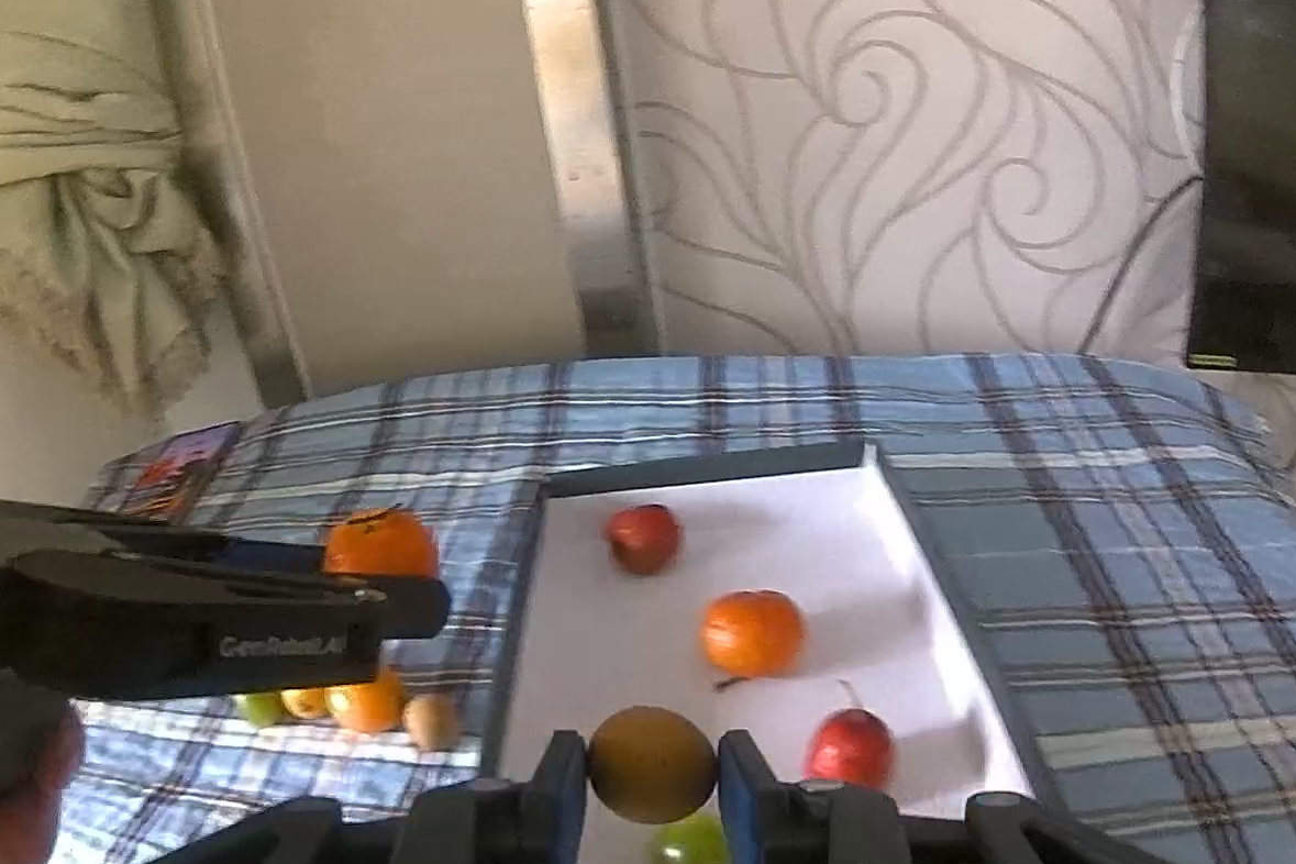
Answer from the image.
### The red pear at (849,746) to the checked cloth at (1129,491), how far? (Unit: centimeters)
27.1 cm.

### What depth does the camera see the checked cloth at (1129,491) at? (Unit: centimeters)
40.1 cm.

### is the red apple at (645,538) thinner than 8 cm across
Yes.

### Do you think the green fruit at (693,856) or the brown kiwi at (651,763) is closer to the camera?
The brown kiwi.

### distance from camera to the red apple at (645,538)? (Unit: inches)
15.1 in.

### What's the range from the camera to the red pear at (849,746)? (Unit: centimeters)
25.4 cm.

